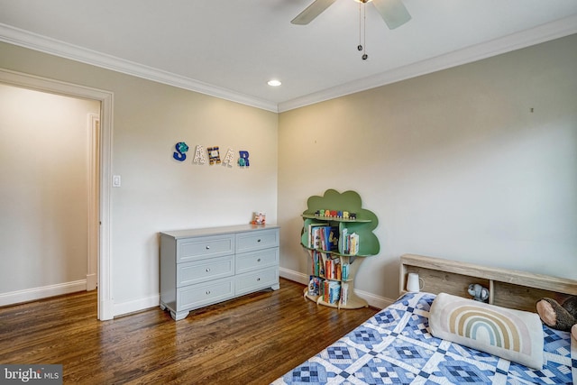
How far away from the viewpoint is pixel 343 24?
7.06 ft

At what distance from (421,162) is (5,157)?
4.28 m

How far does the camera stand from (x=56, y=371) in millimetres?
2006

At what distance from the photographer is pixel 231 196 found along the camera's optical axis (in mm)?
3770

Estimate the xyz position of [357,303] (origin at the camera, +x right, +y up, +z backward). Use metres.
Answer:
(0.75, -1.20, -3.15)

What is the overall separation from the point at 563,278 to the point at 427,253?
3.10 ft

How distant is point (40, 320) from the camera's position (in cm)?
272

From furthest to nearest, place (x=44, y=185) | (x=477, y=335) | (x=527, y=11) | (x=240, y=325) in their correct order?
(x=44, y=185) → (x=240, y=325) → (x=527, y=11) → (x=477, y=335)

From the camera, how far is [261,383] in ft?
6.29

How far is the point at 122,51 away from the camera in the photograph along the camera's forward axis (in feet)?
8.56

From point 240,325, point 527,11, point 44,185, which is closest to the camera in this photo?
point 527,11

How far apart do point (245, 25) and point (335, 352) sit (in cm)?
227

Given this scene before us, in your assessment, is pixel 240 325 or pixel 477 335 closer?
pixel 477 335

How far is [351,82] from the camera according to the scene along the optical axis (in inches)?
131

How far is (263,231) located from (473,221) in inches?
85.7

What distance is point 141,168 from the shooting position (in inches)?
117

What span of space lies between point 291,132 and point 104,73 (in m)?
2.26

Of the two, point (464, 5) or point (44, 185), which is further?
point (44, 185)

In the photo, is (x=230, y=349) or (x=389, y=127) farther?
(x=389, y=127)

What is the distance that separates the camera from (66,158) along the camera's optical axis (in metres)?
3.46

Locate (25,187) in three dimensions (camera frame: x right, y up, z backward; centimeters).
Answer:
(-287, 5, -318)

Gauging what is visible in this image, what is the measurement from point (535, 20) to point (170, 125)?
329 centimetres

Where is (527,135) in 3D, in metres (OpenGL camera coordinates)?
(1.86, 0.44, -2.26)
